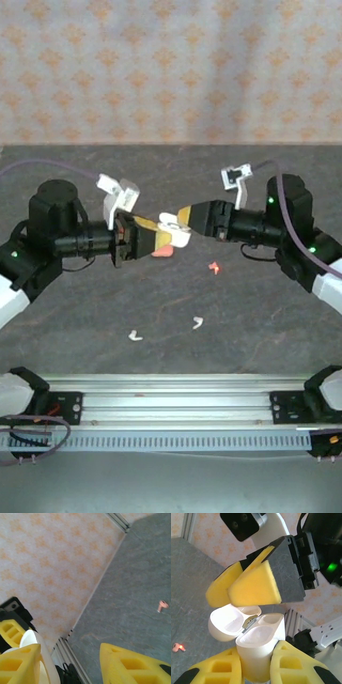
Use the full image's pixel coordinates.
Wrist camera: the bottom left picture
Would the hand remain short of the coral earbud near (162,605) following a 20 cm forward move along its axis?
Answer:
Yes
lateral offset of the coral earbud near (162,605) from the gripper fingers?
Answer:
Right: 25.2 cm
